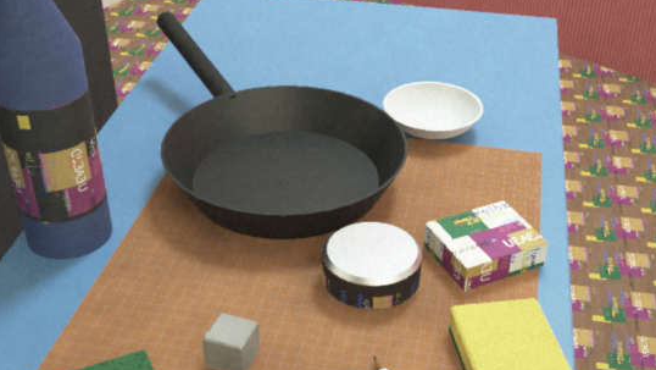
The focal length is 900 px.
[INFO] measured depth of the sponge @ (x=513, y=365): 65.9 cm
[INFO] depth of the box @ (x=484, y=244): 77.8 cm
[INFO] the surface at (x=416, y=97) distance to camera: 102.6 cm
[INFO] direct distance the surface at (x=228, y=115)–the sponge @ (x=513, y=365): 44.1 cm
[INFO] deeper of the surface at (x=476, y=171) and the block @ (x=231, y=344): the surface at (x=476, y=171)
